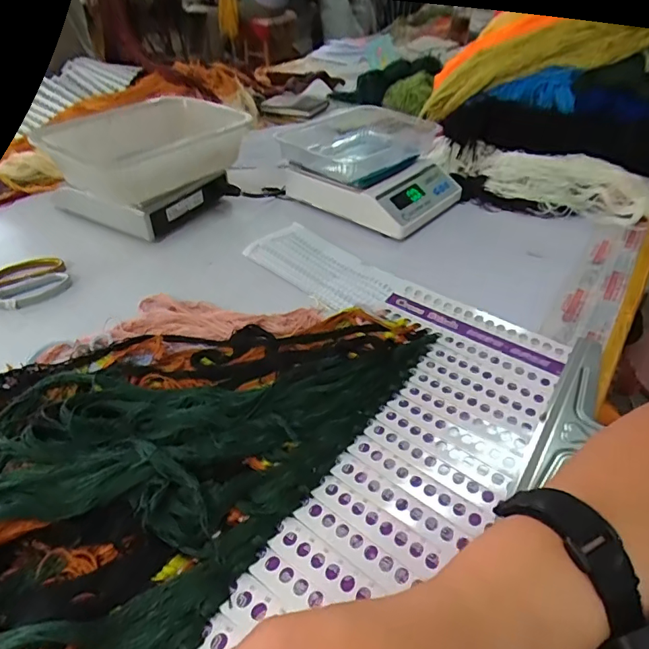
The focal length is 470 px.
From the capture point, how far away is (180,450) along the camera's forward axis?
0.39 m

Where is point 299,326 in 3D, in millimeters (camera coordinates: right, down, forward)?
(-29, 2, 543)

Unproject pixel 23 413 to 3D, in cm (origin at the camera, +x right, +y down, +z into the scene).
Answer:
(-27.5, 8.1, 43.0)

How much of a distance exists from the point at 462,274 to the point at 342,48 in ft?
3.67

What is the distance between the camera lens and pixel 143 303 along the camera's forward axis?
59.4 centimetres

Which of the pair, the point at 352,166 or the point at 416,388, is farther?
the point at 352,166

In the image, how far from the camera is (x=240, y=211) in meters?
0.80

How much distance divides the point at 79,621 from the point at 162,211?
1.821 feet

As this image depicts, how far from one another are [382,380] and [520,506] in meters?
0.26

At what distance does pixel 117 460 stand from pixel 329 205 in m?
0.54

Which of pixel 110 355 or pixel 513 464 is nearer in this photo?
pixel 513 464

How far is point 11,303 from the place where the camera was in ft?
1.92

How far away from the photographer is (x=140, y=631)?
0.30 meters

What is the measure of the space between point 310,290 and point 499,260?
38.9cm

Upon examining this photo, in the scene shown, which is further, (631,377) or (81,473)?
(631,377)

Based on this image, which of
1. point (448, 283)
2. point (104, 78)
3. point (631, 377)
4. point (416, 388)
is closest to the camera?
point (416, 388)

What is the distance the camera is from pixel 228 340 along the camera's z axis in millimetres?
514

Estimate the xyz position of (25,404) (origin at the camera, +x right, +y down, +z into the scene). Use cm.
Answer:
(-27.9, 7.5, 43.9)

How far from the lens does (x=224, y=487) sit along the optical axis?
37.6 centimetres

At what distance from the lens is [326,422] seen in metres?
0.43

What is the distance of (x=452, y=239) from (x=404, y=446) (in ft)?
1.60

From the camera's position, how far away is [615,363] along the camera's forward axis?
52.6 centimetres

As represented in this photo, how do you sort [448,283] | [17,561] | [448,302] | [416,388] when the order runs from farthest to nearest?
1. [448,283]
2. [448,302]
3. [416,388]
4. [17,561]
